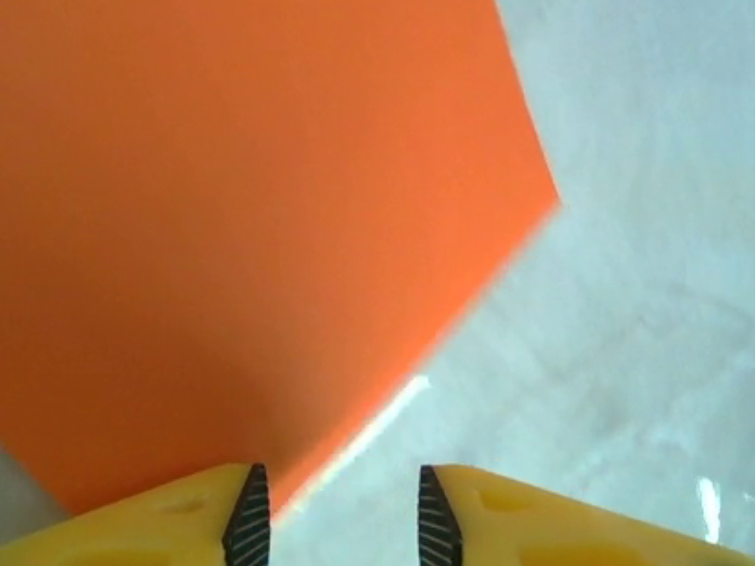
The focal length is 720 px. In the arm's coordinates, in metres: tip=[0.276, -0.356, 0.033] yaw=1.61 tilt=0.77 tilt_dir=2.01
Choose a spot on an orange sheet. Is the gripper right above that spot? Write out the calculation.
Orange sheet: pixel (146, 114)
Where the gripper would land: (275, 461)
Gap right in the image ~ -0.018 m
Gap up in the image ~ 0.050 m
Image right, in the arm's axes = (cos(yaw), sin(yaw)) = (cos(1.61), sin(1.61)) = (-0.039, 0.999)
Image up, in the arm's axes = (-sin(yaw), cos(yaw)) = (-0.999, -0.039)
Move = gap right * image right + gap up * image up = -0.018 * (-0.039, 0.999) + 0.050 * (-0.999, -0.039) = (-0.049, -0.020) m
Goal = tip + move = (0.276, -0.356) + (-0.049, -0.020) = (0.227, -0.376) m
Distance to move = sqrt((-0.049)**2 + (-0.020)**2) = 0.053 m
Lined up (within 0.02 m)? 0.053 >= 0.02, so no
